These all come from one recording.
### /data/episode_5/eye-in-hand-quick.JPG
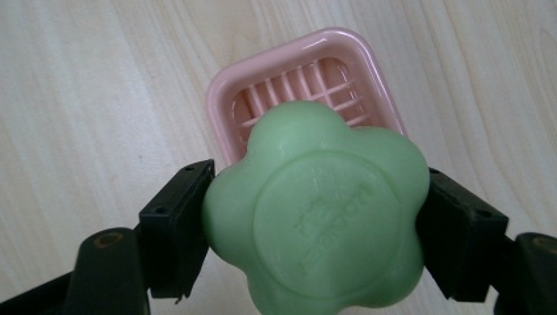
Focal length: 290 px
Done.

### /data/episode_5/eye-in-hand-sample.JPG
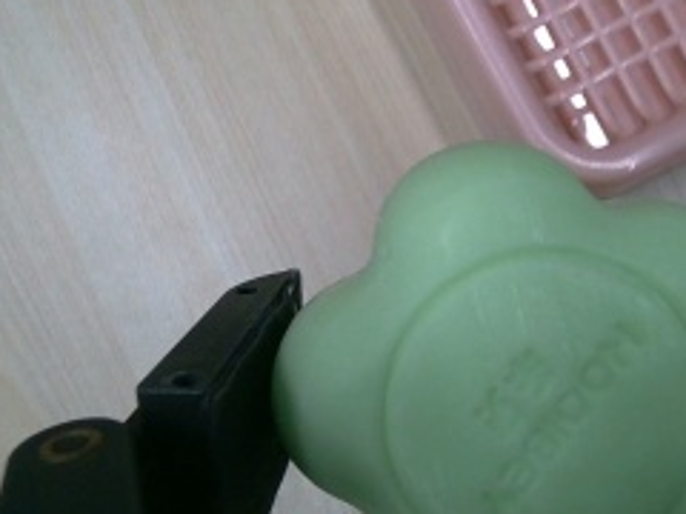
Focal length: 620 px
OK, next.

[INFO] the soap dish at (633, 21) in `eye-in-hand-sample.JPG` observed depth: 146 millimeters.
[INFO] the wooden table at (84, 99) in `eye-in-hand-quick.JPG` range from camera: 164 millimeters.
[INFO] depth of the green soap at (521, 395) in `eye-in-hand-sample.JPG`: 65 millimeters.
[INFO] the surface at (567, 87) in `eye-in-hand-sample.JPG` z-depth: 148 millimeters.
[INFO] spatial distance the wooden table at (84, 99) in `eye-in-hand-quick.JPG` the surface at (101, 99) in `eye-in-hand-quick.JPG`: 10 millimeters.
